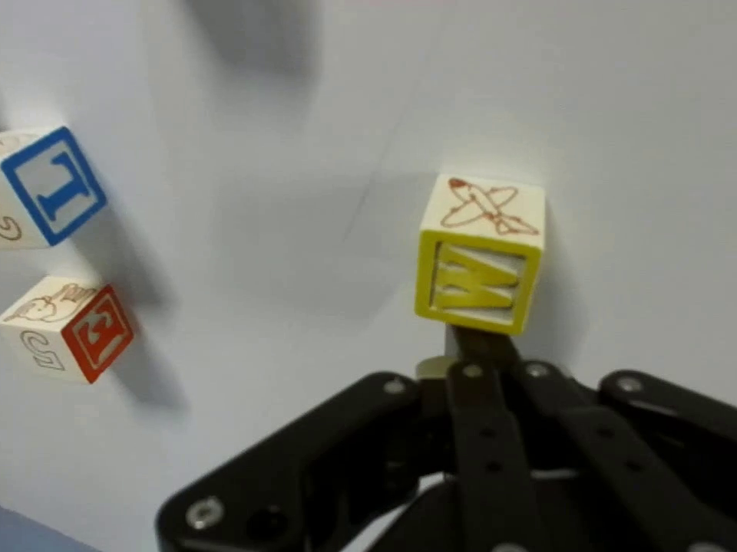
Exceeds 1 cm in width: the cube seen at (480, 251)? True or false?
True.
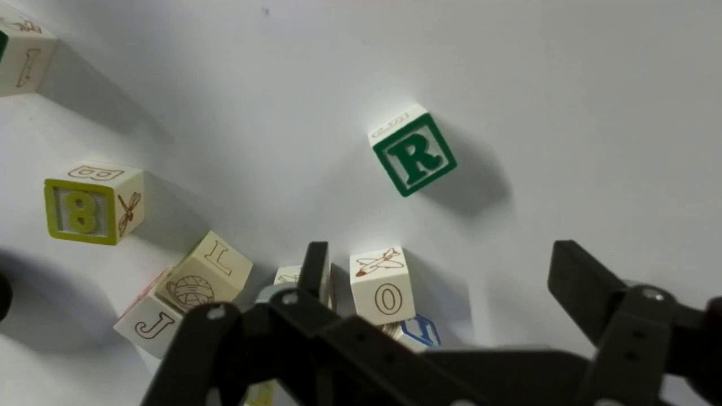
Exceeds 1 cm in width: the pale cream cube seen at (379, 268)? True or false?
True.
